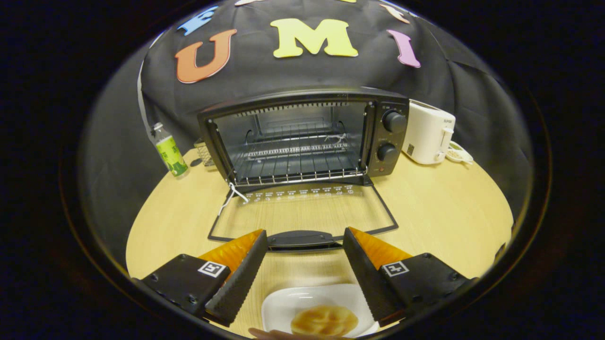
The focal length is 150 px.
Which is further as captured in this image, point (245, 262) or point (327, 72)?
point (327, 72)

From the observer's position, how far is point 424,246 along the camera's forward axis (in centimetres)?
15.9

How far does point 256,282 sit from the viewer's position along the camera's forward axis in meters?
0.151

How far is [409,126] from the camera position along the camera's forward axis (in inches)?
12.16

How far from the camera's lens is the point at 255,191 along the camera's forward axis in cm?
29.8

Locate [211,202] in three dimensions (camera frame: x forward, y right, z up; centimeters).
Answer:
(27.9, -19.9, -6.4)

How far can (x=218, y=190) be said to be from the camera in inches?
12.29

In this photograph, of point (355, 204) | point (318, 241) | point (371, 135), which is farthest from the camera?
point (355, 204)

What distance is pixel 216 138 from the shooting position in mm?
207

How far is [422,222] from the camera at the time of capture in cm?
19.6

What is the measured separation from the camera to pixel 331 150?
334mm

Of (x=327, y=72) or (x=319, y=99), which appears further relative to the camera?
(x=327, y=72)

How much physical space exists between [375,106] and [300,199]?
0.213 meters

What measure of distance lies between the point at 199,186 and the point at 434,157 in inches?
23.83

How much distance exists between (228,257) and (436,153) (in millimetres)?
446

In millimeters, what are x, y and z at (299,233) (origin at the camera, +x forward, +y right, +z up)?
(170, -7, -77)

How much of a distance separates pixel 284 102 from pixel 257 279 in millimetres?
269

